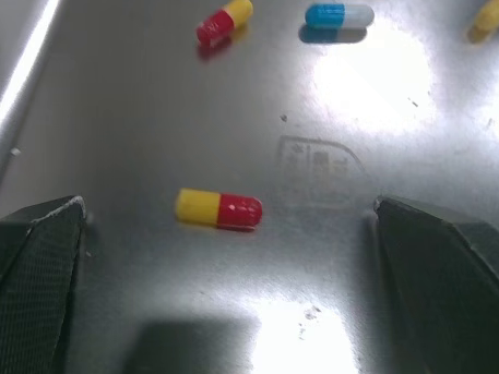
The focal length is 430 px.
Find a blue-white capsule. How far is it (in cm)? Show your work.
Location: (321, 14)
Endpoints: (305, 15), (373, 15)
Span in the image = 373 − 305 = 68 px
Real span ≈ 2.1 cm
Depth = focal length × real span ÷ span in the image = 430 × 2.1 ÷ 68 = 13.3 cm
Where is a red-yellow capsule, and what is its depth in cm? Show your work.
Location: (222, 210)
Endpoints: (175, 204), (261, 216)
Span in the image = √((261 − 175)² + (216 − 204)²) = 87 px
Real span ≈ 2.0 cm
Depth = focal length × real span ÷ span in the image = 430 × 2.0 ÷ 87 = 9.9 cm
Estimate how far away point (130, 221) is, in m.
0.104
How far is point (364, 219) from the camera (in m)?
0.103
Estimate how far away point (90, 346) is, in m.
0.091
